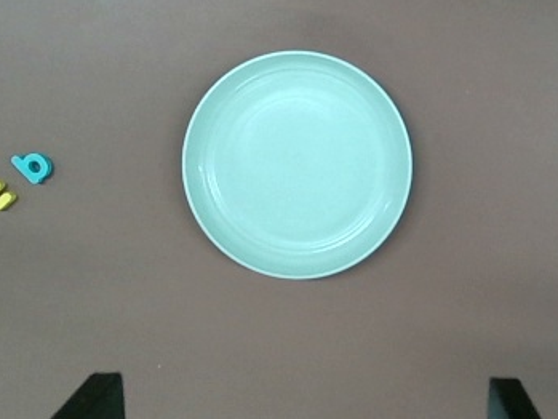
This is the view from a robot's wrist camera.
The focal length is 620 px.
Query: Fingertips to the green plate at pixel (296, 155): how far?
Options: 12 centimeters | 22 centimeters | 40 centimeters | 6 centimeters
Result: 40 centimeters
